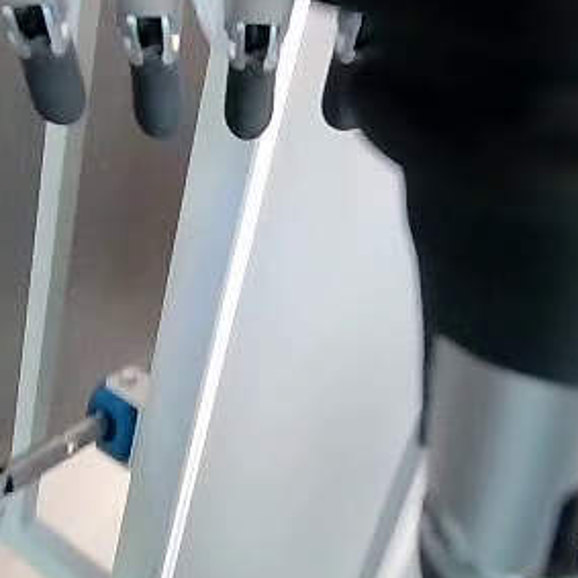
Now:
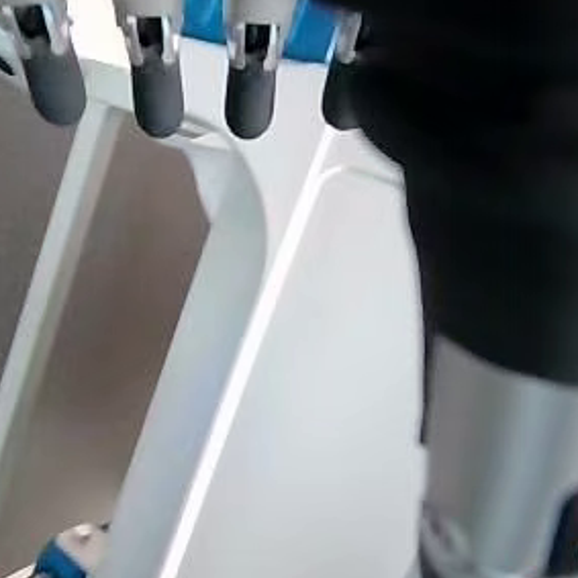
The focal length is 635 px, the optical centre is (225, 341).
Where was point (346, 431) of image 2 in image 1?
[363, 237]
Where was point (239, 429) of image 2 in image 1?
[258, 251]
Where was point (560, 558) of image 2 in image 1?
on the gripper
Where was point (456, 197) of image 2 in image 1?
on the gripper
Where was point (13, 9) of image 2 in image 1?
on the gripper
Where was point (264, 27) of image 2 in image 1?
on the gripper
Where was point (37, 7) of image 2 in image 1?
on the gripper
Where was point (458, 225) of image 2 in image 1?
on the gripper
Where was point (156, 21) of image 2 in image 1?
on the gripper
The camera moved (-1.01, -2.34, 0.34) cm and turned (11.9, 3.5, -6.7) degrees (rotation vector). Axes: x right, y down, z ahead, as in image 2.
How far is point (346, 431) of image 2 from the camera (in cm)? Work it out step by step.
Match in image 1: (363, 237)
Lens distortion: small
Without the rotation = (363, 237) rotated by (-11.9, -3.5, 6.7) degrees = (325, 384)
Parallax in y = 384 - 431 = -47 px
Pixels from centre = 384 - 341 = 43 px
Depth = (focal length * move down - pixels from centre * move ahead) / parallax = (635 * (-2.34) - 43 * 0.34) / (-47) = (-1485.9 - 14.62) / (-47) = -1500.52 / (-47) = 31.9 cm
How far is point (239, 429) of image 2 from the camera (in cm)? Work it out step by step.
Match in image 1: (258, 251)
Lens distortion: small
Without the rotation = (258, 251) rotated by (-11.9, -3.5, 6.7) degrees = (222, 385)
Parallax in y = 385 - 429 = -44 px
Pixels from centre = 385 - 341 = 44 px
Depth = (focal length * move down - pixels from centre * move ahead) / parallax = (635 * (-2.34) - 44 * 0.34) / (-44) = (-1485.9 - 14.96) / (-44) = -1500.86 / (-44) = 34.1 cm
